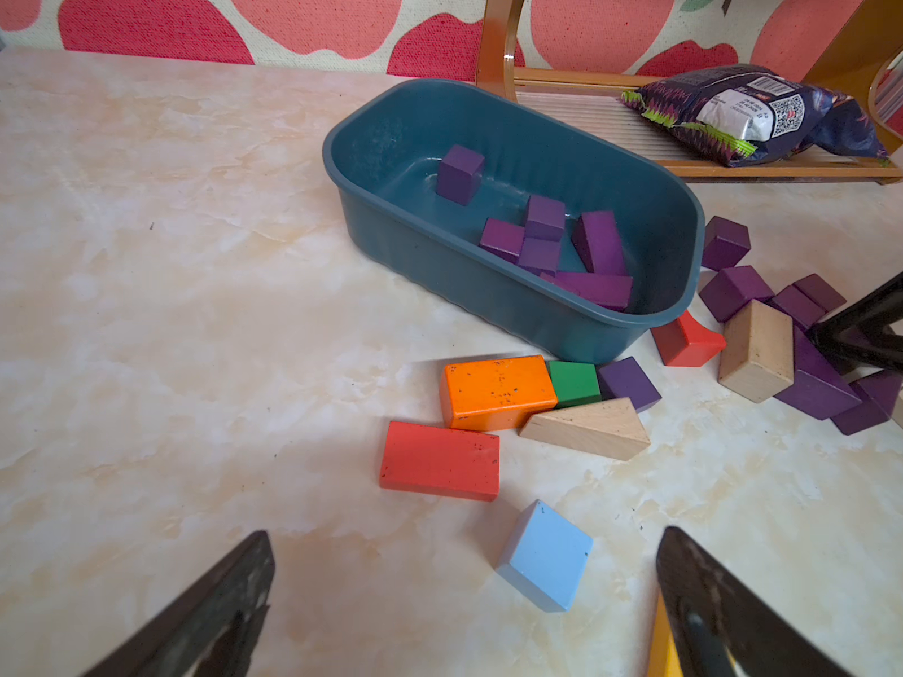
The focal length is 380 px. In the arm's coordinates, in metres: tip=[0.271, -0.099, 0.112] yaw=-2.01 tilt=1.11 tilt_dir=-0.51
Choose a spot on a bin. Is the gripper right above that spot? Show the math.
Bin: pixel (453, 269)
Spot straight below the gripper: (429, 583)
Error right in the picture ~ 0.004 m
Error up in the picture ~ 0.150 m
Picture right, in the arm's axes = (cos(yaw), sin(yaw)) = (cos(-2.01), sin(-2.01)) = (-0.425, -0.905)
Picture up, in the arm's axes = (-sin(yaw), cos(yaw)) = (0.905, -0.425)
Move = error right * picture right + error up * picture up = 0.004 * (-0.425, -0.905) + 0.150 * (0.905, -0.425) = (0.134, -0.067) m
Goal = tip + move = (0.271, -0.099) + (0.134, -0.067) = (0.405, -0.166) m
Length of the move = sqrt(0.134**2 + (-0.067)**2) = 0.150 m
Lined up (within 0.02 m)? 0.150 >= 0.02, so no
